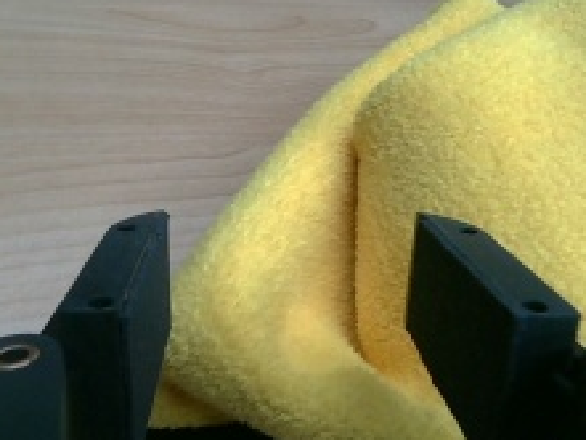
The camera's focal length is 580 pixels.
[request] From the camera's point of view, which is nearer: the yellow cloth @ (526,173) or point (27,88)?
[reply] yellow cloth @ (526,173)
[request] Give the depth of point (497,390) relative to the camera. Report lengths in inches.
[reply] 3.0
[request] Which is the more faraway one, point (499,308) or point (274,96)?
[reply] point (274,96)
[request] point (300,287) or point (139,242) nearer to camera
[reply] point (139,242)
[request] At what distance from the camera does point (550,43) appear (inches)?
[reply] 5.7
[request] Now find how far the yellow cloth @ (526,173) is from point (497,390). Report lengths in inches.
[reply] 2.4
